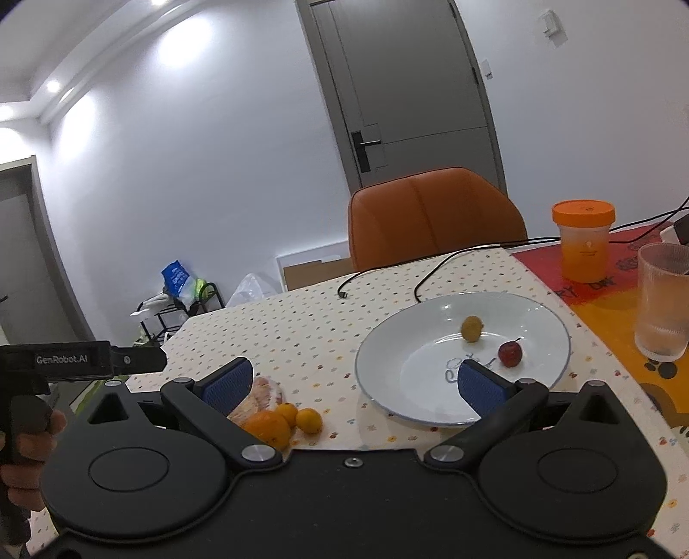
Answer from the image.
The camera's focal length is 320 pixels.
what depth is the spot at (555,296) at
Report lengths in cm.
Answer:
Close to 36.7 cm.
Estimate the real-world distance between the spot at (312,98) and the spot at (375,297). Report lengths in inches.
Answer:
Around 58.2 in, point to point.
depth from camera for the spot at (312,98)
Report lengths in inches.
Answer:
I'd say 60.5 in.
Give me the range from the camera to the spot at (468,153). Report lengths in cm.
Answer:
The depth is 158.4 cm.
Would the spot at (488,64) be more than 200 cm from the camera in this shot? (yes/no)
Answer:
no
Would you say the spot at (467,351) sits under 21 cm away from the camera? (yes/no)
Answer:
no
